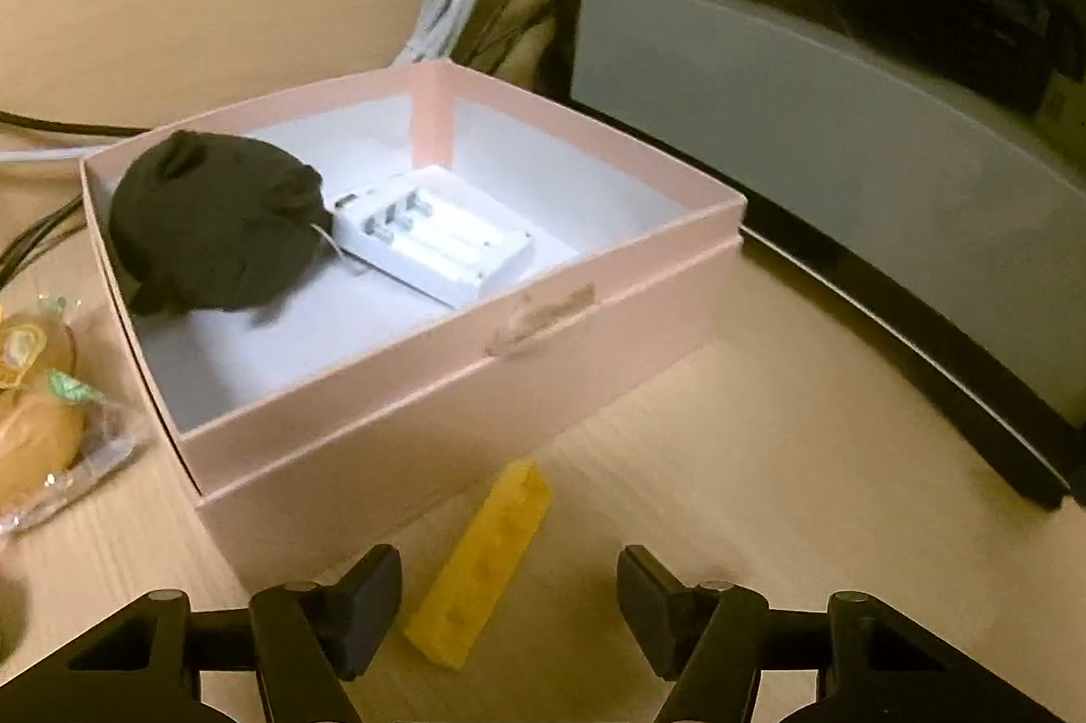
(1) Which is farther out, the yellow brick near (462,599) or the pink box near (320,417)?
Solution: The yellow brick is farther.
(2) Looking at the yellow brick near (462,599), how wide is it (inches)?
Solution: roughly 0.7 in
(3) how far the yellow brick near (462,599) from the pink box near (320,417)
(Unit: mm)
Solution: Close to 60 mm.
